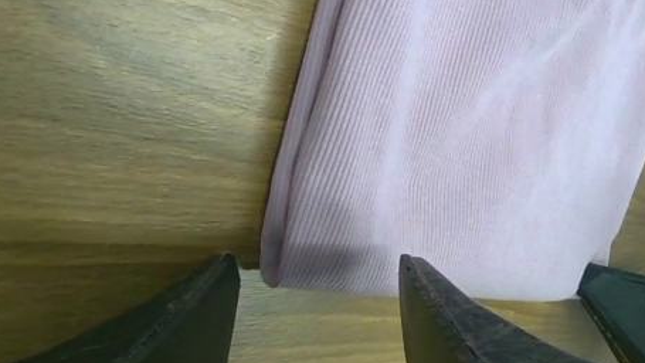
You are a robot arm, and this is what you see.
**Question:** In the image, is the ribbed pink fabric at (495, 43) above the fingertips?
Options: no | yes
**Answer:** yes

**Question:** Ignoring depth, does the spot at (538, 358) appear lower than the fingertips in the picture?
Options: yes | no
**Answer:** yes

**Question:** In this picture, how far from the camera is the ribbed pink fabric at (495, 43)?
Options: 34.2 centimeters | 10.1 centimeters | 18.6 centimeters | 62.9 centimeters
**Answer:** 18.6 centimeters

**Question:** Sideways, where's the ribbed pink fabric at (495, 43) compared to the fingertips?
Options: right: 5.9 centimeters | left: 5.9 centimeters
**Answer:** right: 5.9 centimeters

